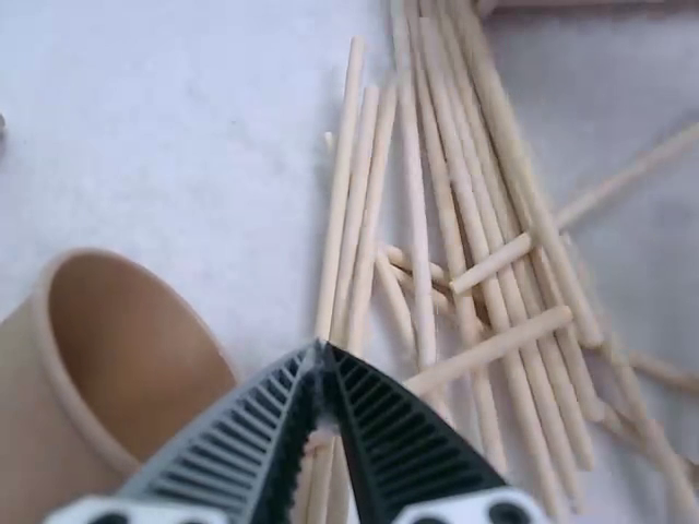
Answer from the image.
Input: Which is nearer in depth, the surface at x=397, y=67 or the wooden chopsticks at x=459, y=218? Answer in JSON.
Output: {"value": "wooden chopsticks at x=459, y=218"}
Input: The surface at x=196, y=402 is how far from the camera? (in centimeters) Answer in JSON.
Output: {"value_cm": 15.8}
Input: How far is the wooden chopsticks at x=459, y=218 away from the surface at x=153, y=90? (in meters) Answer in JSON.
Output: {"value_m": 0.138}
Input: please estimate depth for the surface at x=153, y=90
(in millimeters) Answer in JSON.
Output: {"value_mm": 206}
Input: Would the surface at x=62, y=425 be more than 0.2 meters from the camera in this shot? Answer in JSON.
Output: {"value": false}
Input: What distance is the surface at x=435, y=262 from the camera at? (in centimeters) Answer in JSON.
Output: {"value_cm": 16.0}
